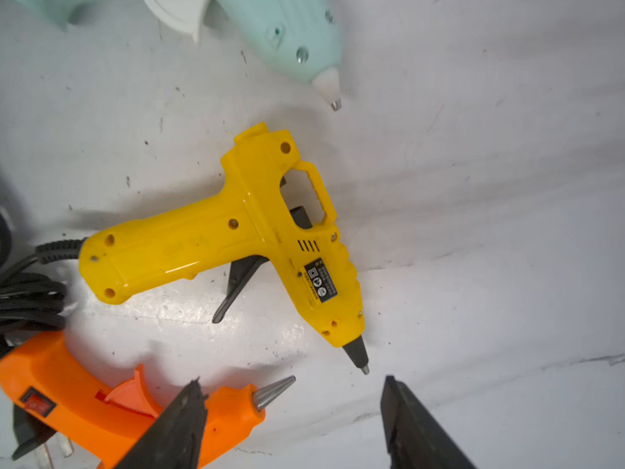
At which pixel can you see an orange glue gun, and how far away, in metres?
(74,400), 0.133 metres

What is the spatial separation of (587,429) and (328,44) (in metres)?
0.299

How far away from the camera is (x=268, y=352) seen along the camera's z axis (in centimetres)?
16.9

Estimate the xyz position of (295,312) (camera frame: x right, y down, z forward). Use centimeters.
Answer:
(-1.1, 4.2, 16.7)

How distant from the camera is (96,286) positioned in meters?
0.123

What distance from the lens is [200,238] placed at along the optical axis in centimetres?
12.4

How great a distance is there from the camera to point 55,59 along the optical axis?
12.2cm

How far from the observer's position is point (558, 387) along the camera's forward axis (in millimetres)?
208

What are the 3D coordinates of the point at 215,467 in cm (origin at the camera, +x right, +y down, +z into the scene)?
(-6.2, 13.8, 18.0)

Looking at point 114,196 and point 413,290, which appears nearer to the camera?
point 114,196

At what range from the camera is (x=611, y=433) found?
225 millimetres

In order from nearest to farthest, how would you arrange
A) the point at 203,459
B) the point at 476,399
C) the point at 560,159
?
the point at 203,459 < the point at 560,159 < the point at 476,399

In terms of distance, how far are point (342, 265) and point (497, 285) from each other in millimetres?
109

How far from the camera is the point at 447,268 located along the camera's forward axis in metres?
0.175

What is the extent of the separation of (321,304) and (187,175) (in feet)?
0.293

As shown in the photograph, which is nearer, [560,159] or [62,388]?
[62,388]

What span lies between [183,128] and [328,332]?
4.63 inches

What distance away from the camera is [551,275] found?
18.7 cm

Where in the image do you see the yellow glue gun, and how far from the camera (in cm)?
(251,239), 12.7 cm
